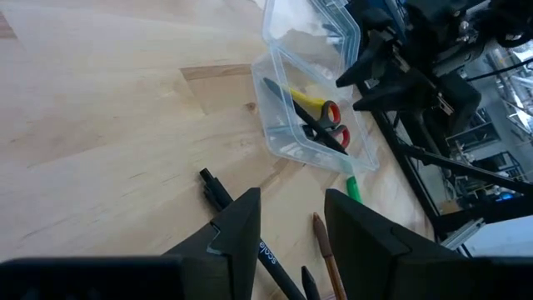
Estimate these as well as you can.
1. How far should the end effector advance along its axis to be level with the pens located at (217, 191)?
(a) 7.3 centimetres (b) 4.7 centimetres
a
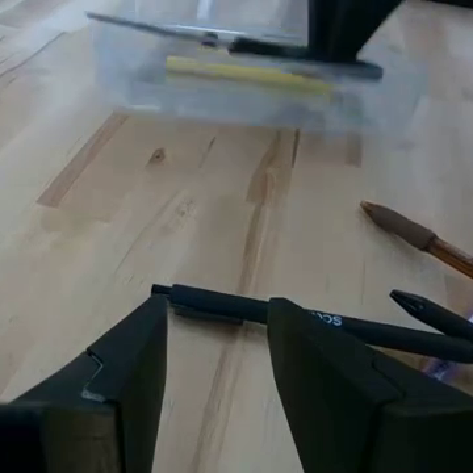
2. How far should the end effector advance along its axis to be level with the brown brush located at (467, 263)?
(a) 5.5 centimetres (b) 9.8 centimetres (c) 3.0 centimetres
b
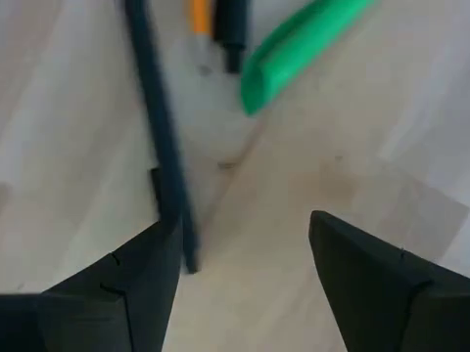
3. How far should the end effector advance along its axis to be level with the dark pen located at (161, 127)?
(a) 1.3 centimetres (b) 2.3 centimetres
b
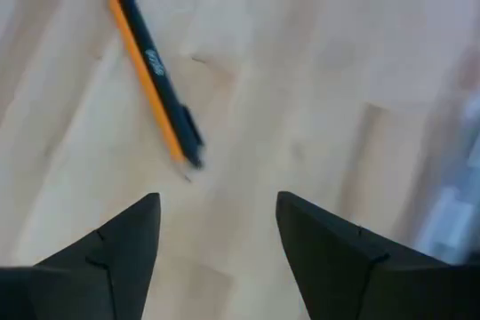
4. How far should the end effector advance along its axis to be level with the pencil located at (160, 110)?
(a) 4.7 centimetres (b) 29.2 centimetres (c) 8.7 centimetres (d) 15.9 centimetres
c
